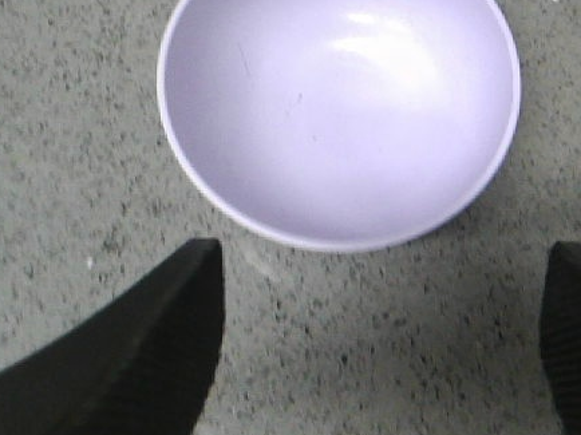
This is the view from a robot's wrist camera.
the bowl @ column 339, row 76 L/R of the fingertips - left
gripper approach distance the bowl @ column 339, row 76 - 0.18 metres
